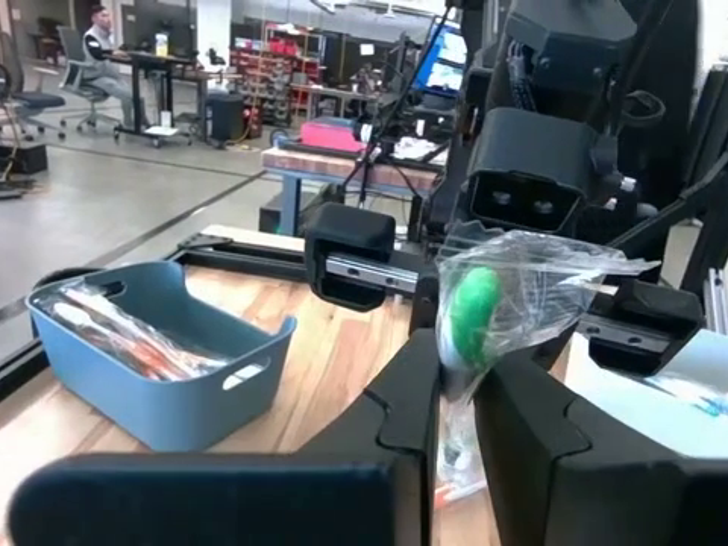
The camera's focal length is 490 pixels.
Q1. What's the camera depth reading for the spot at pixel 26,351 in m? No need to be exact. Just the number.
A1. 0.5

Q2. The spot at pixel 607,191 is how far from the camera in m? No need to be exact. Just the number.
A2. 0.2

Q3. distance from camera to the spot at pixel 225,62 in m? No need to be exact. Just the number.
A3. 5.2

Q4. is the spot at pixel 46,175 further away than 3 m from cam
Return a boolean.
A4. True

